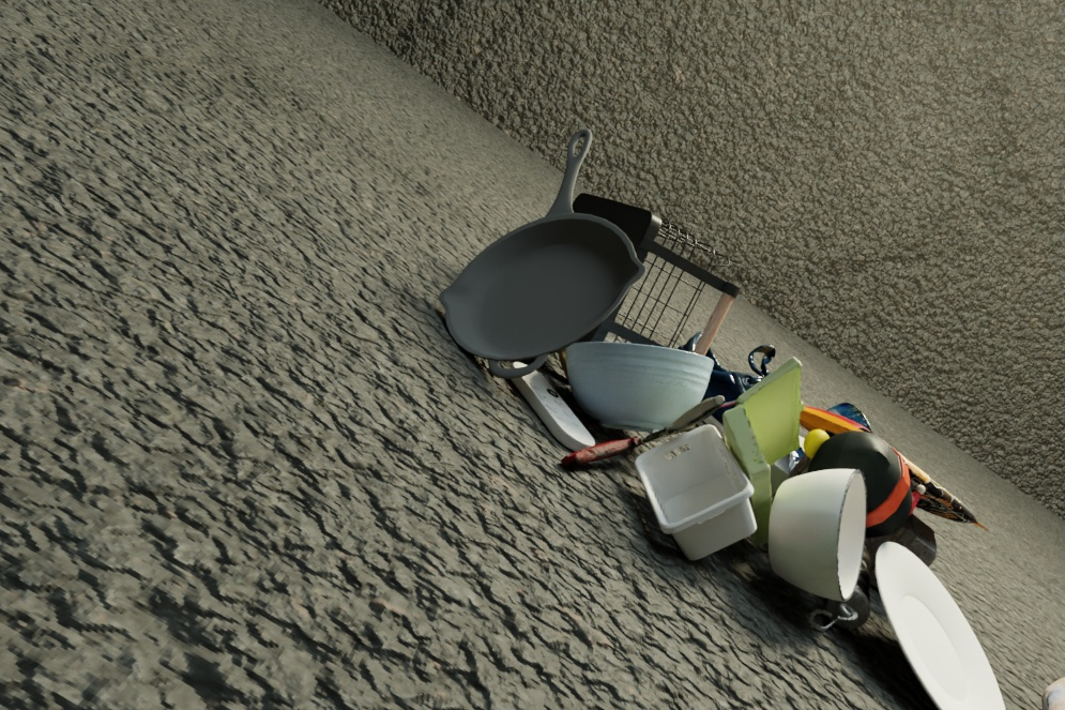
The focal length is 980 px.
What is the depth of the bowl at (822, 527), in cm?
86.1
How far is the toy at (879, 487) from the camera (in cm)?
95.2
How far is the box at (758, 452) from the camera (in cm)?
89.8
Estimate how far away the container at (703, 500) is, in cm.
84.1
